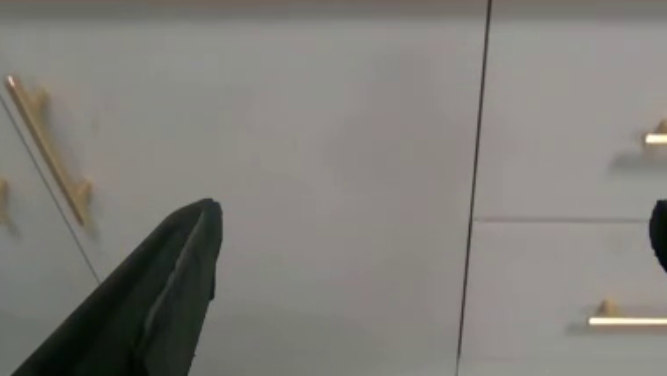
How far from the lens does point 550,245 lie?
1.675ft

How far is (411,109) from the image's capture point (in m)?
0.44

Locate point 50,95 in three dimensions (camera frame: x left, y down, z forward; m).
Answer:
(0.215, -0.070, 0.474)

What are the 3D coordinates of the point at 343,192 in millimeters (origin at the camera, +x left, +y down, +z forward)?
(-10, 4, 499)

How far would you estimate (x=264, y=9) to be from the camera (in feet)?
1.32

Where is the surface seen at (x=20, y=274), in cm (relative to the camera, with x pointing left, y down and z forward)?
(32.6, 9.3, 63.9)

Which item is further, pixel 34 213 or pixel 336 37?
pixel 34 213

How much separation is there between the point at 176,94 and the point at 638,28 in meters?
0.34

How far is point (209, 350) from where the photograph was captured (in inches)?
26.99

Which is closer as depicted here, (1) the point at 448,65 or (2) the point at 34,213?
(1) the point at 448,65

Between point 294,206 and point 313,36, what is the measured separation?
163mm

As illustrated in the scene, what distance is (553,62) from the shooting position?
0.40m

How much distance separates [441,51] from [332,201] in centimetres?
16.7

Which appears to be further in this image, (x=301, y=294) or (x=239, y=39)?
(x=301, y=294)

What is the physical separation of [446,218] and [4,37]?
36.4cm

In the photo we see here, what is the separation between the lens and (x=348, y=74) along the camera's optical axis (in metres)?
0.42

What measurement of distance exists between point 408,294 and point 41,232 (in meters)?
0.36

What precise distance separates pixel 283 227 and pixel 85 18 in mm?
226

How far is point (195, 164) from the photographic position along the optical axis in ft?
1.64

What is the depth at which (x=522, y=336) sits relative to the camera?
60.2cm

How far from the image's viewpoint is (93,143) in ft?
1.64
